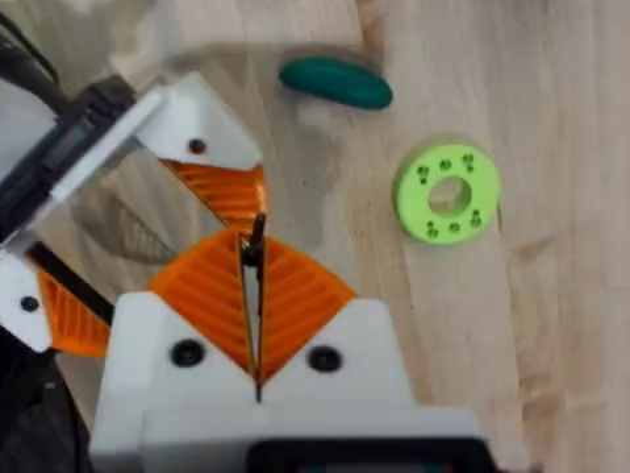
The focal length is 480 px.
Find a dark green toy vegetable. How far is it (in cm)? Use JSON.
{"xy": [337, 81], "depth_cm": 36.7}
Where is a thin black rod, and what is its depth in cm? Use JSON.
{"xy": [254, 249], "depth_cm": 18.2}
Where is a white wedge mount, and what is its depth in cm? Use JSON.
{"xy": [197, 132], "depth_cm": 23.0}
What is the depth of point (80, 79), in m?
0.39
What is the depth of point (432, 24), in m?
0.39
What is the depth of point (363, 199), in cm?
43.2
